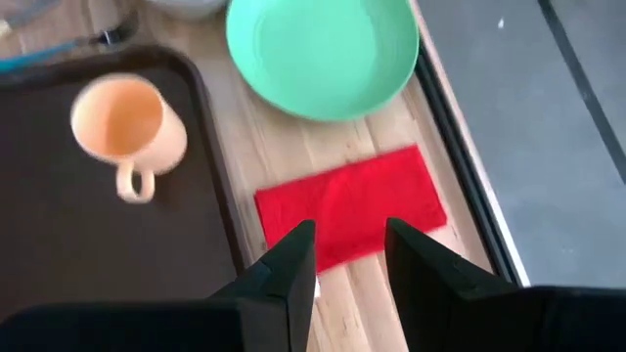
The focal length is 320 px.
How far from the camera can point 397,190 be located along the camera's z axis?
0.407 m

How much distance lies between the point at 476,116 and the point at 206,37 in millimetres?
1345

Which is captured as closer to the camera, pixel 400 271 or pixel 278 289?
pixel 278 289

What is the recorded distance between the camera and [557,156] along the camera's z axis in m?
1.452

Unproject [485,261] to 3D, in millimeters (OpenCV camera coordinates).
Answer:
(215, 109, 409)

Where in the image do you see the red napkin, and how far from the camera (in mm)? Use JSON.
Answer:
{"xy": [353, 204], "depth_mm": 398}

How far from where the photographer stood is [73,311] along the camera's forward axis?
0.035 meters

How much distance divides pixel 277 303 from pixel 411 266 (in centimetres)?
3.8

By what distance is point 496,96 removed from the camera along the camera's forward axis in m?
1.480

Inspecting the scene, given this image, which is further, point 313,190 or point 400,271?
point 313,190

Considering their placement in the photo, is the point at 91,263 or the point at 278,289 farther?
the point at 91,263

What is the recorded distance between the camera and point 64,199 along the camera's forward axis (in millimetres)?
366

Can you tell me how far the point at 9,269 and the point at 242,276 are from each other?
43.5 cm

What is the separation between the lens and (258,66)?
1.381ft

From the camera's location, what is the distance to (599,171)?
145.8 cm

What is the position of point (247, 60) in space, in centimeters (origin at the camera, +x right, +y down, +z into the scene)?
(-9.2, -15.1, 40.9)

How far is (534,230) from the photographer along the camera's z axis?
1.370 m
